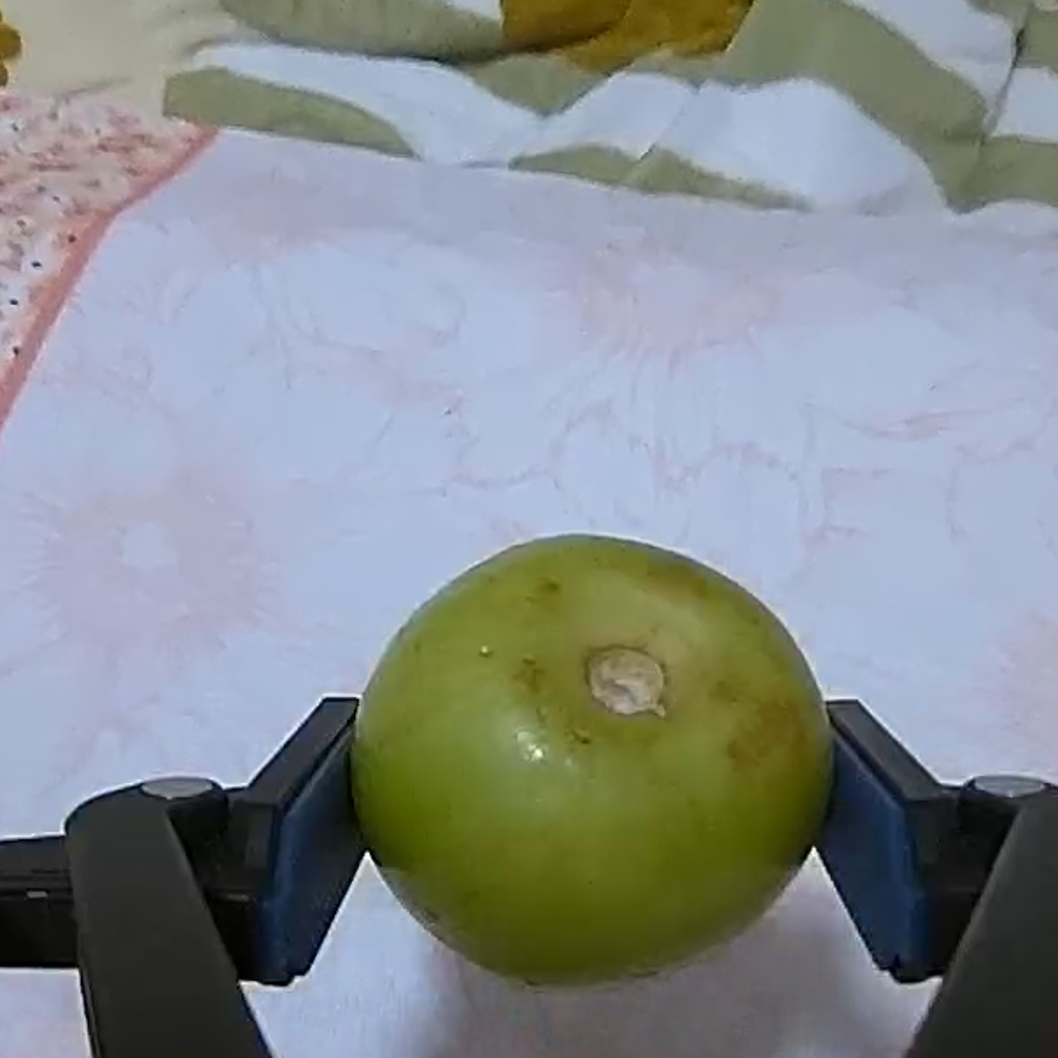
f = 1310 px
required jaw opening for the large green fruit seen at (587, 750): 0.044 meters.
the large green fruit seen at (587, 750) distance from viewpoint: 0.110 meters.
